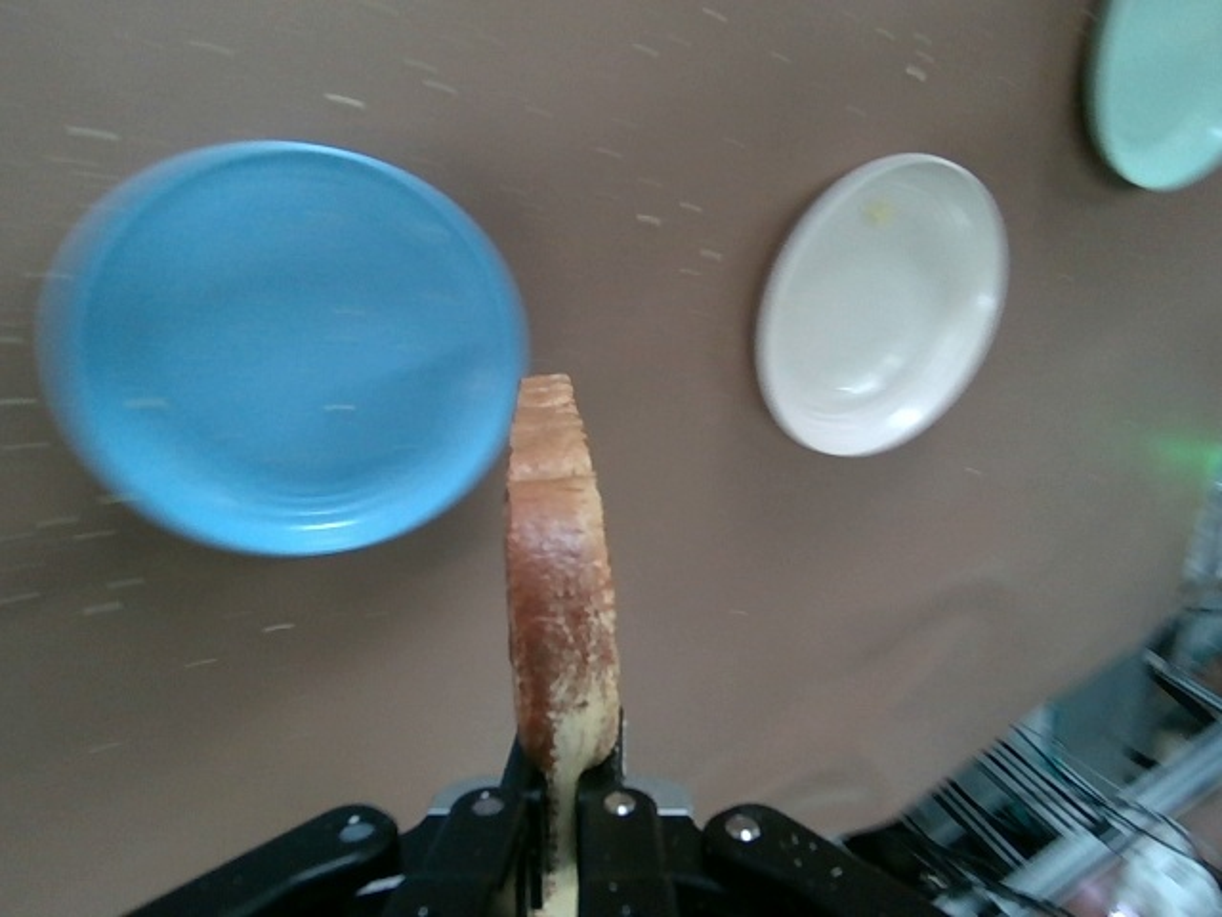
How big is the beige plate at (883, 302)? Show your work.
Real span ~ 19.9 cm
Opposite edges: (820, 451), (942, 158)
Apparent span = sqrt((942 - 820)**2 + (451 - 158)**2) = 317 px
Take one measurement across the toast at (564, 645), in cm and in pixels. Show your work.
Real span ~ 1.9 cm
Opposite edges: (510, 648), (615, 643)
Apparent span = sqrt((615 - 510)**2 + (648 - 643)**2) = 105 px
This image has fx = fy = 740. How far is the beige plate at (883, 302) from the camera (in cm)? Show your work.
Distance = focal length * real span / apparent span = 740 * 19.9 / 317 = 46.5 cm
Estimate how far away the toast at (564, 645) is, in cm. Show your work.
Distance = focal length * real span / apparent span = 740 * 1.9 / 105 = 13.4 cm
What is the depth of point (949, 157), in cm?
47.8
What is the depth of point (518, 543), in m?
0.137
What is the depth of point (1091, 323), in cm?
61.3
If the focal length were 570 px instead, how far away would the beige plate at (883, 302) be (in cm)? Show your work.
Distance = focal length * real span / apparent span = 570 * 19.9 / 317 = 35.8 cm
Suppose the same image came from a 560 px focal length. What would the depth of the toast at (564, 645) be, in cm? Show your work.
Distance = focal length * real span / apparent span = 560 * 1.9 / 105 = 10.1 cm
